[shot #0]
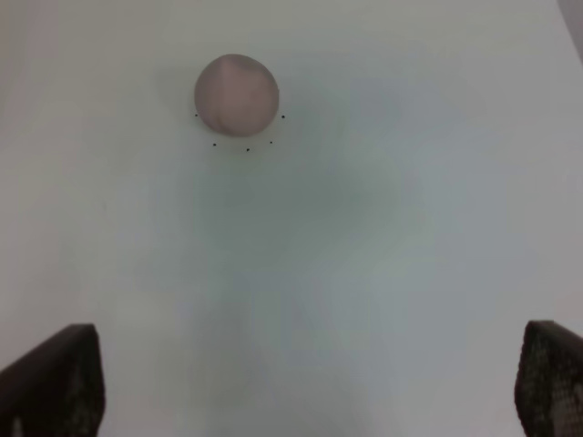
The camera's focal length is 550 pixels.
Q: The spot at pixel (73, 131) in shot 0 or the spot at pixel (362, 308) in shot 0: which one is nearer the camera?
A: The spot at pixel (362, 308) in shot 0.
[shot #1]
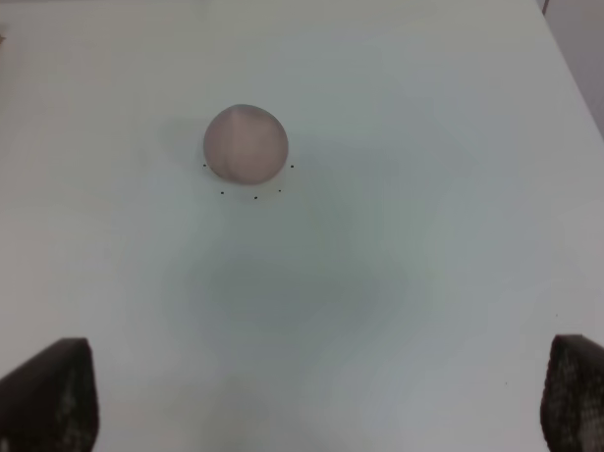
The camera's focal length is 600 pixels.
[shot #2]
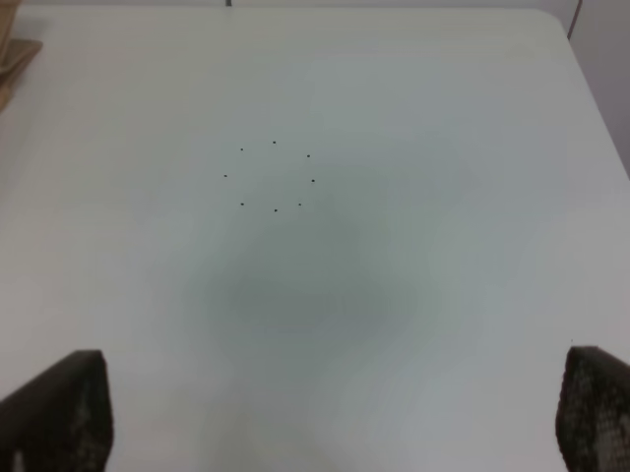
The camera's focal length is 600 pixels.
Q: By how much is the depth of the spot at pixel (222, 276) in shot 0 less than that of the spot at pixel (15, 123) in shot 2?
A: 14.5 centimetres.
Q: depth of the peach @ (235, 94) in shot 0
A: 41.3 centimetres.
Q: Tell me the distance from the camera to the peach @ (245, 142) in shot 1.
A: 44.9 centimetres.
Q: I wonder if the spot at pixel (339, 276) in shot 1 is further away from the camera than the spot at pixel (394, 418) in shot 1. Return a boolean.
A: True
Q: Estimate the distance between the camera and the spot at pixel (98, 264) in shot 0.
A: 38.2 centimetres.
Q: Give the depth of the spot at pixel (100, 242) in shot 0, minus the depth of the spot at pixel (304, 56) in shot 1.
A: -19.6 centimetres.
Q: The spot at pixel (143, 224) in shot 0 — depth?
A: 39.9 centimetres.
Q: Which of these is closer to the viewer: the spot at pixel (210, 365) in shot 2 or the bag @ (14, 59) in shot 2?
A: The spot at pixel (210, 365) in shot 2.
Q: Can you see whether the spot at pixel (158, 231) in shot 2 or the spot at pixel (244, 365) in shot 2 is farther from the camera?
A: The spot at pixel (158, 231) in shot 2.
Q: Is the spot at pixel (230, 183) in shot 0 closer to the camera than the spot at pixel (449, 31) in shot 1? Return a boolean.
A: True
